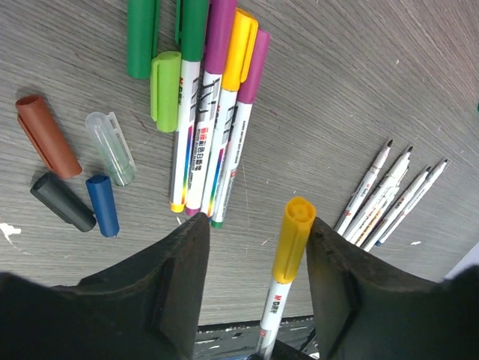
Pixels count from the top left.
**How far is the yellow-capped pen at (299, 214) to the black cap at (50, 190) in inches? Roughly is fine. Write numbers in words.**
Five inches.

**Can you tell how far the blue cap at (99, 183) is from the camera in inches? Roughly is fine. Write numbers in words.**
Seven inches.

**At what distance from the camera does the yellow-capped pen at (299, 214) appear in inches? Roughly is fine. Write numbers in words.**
Five inches.

